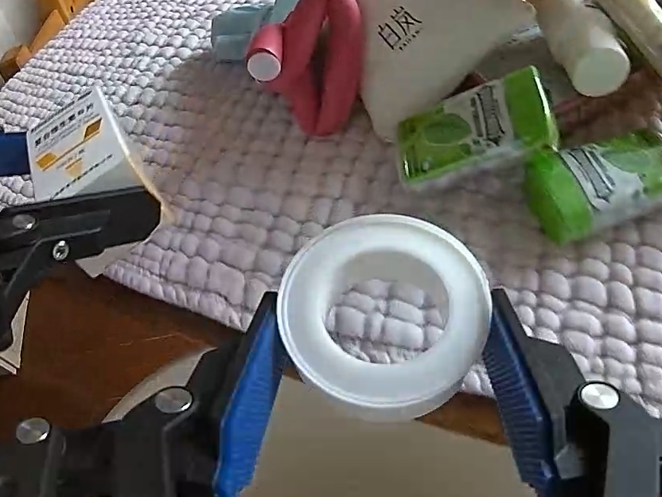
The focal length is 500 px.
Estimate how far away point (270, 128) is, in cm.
24.9
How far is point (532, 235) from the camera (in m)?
0.191
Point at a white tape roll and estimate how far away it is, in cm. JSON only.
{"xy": [391, 248], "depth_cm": 12.5}
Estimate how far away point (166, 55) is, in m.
0.314
